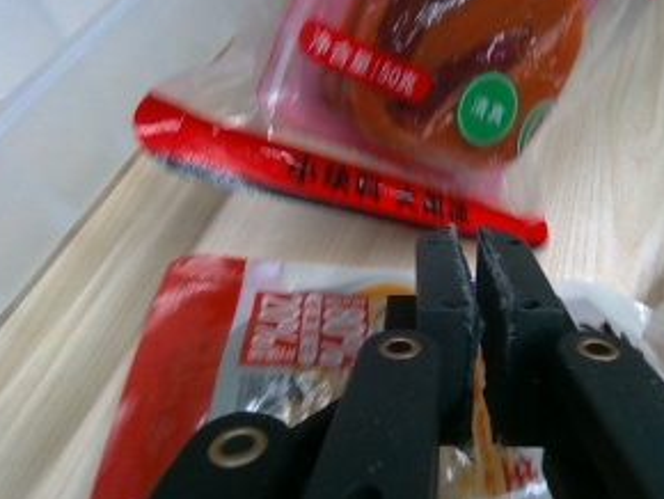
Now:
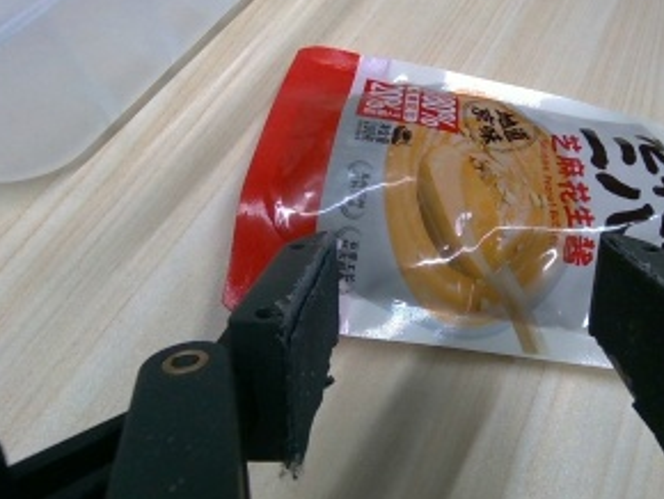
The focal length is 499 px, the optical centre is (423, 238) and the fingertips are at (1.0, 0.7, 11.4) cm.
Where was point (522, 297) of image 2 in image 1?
out of view
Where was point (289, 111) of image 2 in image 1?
[152, 370]
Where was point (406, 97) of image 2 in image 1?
[304, 317]
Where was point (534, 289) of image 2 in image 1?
out of view
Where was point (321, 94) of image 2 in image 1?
[197, 332]
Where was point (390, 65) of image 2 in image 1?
[283, 267]
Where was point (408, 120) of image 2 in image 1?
[305, 361]
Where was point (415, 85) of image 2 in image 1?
[315, 292]
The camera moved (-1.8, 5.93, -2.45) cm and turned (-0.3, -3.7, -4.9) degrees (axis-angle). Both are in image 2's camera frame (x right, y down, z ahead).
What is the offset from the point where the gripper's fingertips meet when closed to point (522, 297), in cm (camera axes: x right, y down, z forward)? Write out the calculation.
Match in image 1: out of view, so can't triangulate
Depth by eye ≈ 12.9 cm
Right of the camera = (x − centre x) × depth ÷ focal length = (522 − 423) × 12.9 ÷ 499 = 2.6 cm
Down from the camera = (y − centre y) × depth ÷ focal length = (297 − 238) × 12.9 ÷ 499 = 1.5 cm
From the fingertips = (right, down, depth) − fingertips = (2.6, 1.5, 12.9) − (1.0, 0.7, 11.4) = (1.6, 0.8, 1.5) cm
Is that point where the fingertips would close? maybe
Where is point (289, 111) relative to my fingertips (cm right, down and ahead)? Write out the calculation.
Match in image 1: (152, 370)
Lens distortion: small
Without the rotation = (152, 370) rotated by (0.3, 3.7, 4.9) degrees = (183, 341)
Shift in y = 341 − 111 = 230 px
Pixels from centre = 341 − 238 = 103 px
Depth = (focal length × move down − pixels from centre × move ahead) ÷ shift = (499 × 5.93 − 103 × (-2.45)) ÷ 230 = (2959.07 − (-252.35)) ÷ 230 = 3211.42 ÷ 230 = 14.0 cm
Right of the camera = (x − centre x) × depth ÷ focal length = (289 − 423) × 14.0 ÷ 499 = -3.8 cm
Down from the camera = (y − centre y) × depth ÷ focal length = (111 − 238) × 14.0 ÷ 499 = -3.6 cm
From the fingertips = (right, down, depth) − fingertips = (-3.8, -3.6, 14.0) − (1.0, 0.7, 11.4) = (-4.8, -4.3, 2.6) cm
Is that point where the fingertips would close? no
